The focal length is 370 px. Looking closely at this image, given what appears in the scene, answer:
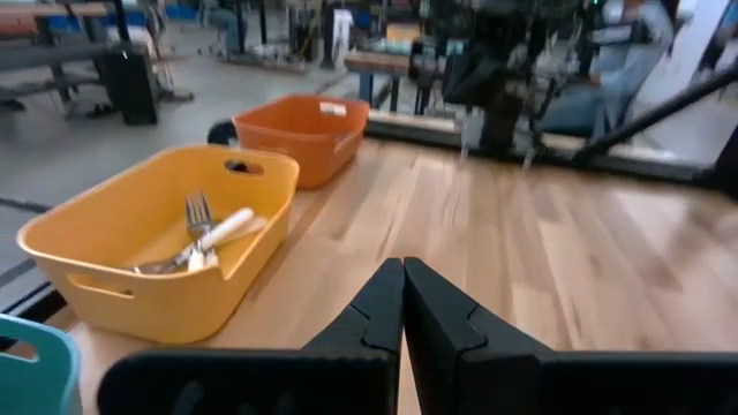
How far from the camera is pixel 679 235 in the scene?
0.48 m

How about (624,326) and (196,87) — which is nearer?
(624,326)

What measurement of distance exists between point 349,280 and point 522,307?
0.535ft

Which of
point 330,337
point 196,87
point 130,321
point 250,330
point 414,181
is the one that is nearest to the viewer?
point 330,337

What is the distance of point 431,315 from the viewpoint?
7.2 centimetres

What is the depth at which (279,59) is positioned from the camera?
511.6cm

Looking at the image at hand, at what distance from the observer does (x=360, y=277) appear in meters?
0.36

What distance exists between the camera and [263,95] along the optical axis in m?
3.89

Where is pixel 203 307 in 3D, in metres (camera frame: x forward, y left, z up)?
(0.262, 0.118, -0.068)

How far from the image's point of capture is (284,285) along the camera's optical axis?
0.35m

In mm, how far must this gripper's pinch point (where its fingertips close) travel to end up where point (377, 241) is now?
310

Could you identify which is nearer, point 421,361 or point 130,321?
point 421,361

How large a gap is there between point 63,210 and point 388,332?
12.61 inches

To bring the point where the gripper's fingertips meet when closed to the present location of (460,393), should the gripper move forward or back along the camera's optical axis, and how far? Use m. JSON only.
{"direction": "back", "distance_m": 0.050}

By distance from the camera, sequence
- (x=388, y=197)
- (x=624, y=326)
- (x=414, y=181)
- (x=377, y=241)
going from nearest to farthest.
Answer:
(x=624, y=326) → (x=377, y=241) → (x=388, y=197) → (x=414, y=181)

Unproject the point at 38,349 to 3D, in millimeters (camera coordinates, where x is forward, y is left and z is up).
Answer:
(194, 175, -73)

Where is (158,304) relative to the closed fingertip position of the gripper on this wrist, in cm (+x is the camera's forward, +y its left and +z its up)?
(13.6, 15.1, -4.3)

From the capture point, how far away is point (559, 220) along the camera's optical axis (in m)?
0.49

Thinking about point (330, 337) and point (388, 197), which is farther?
point (388, 197)

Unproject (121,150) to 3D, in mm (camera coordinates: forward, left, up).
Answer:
(2532, 1709, 415)

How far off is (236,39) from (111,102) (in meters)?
2.49

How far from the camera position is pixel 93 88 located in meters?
3.44

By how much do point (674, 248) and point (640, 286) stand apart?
116mm

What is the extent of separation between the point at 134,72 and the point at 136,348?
3.29 m

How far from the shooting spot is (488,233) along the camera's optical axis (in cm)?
45.0

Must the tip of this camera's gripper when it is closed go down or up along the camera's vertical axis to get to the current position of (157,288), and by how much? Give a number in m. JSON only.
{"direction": "down", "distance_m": 0.030}

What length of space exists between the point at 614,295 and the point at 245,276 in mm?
350
